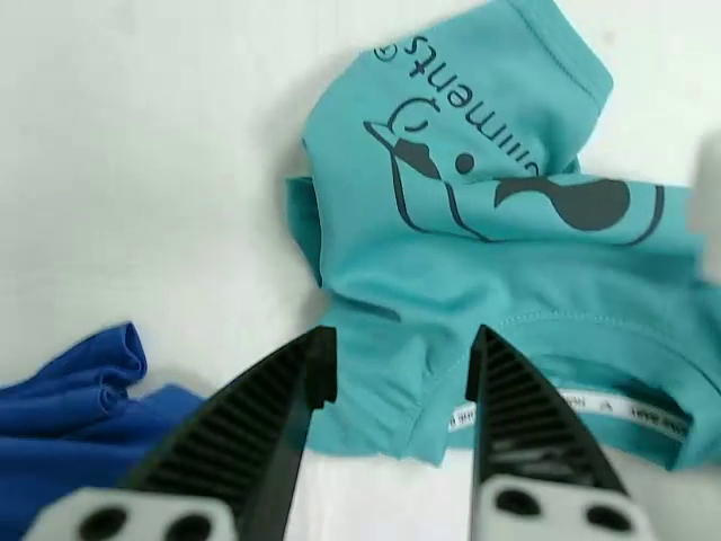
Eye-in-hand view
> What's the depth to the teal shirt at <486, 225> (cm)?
Close to 24.5 centimetres.
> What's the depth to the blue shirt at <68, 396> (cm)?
Close to 25.0 centimetres.
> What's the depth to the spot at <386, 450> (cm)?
Close to 26.4 centimetres.
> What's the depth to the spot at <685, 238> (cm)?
Close to 23.9 centimetres.
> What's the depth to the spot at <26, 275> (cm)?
Close to 28.8 centimetres.
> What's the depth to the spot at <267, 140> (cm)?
Close to 27.6 centimetres.
